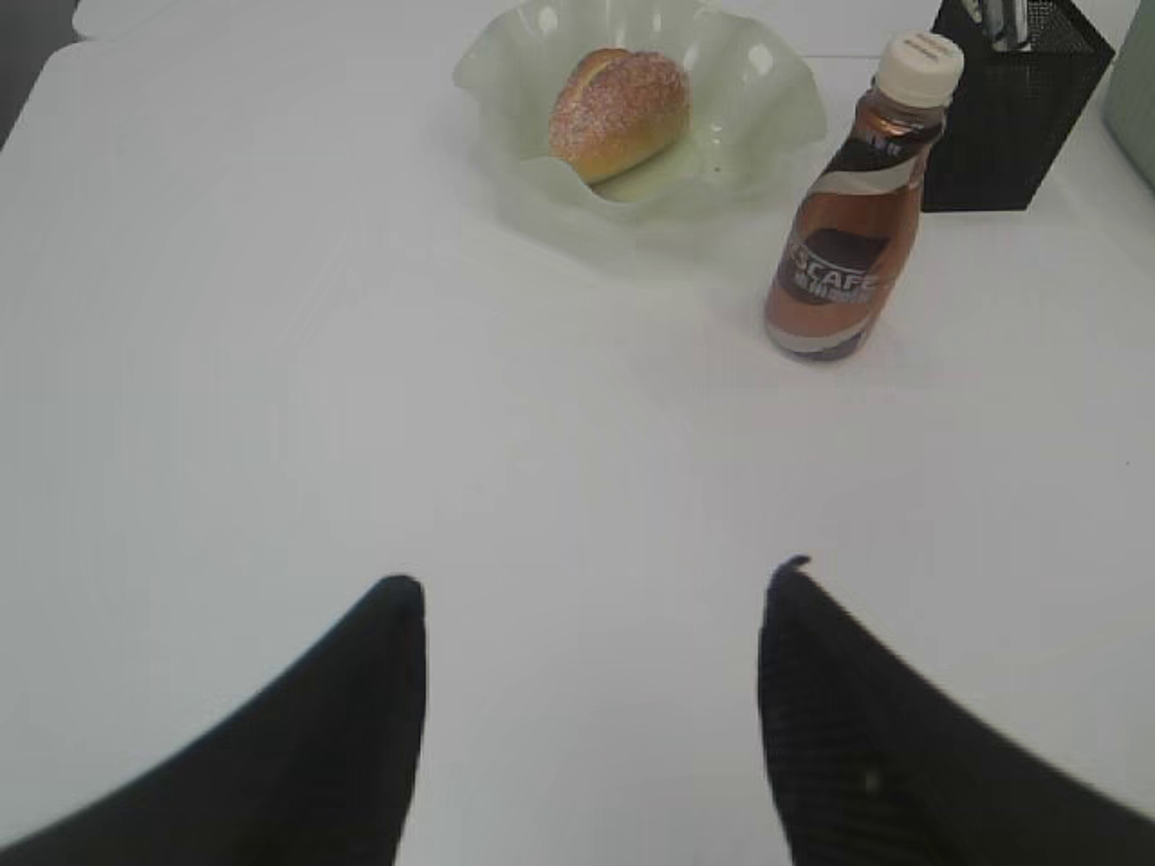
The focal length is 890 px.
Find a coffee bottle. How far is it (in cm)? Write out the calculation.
Location: (856, 224)
Endpoints: (803, 356), (932, 35)
Apparent span = √((932 − 803)² + (356 − 35)²) = 346 px
Physical span ≈ 16.3 cm
Distance from the camera = focal length × physical span ÷ apparent span = 890 × 16.3 ÷ 346 = 41.9 cm
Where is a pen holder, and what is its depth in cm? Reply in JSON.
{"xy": [1016, 107], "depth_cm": 50.2}
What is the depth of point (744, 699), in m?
0.362
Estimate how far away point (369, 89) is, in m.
0.600
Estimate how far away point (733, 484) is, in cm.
42.5
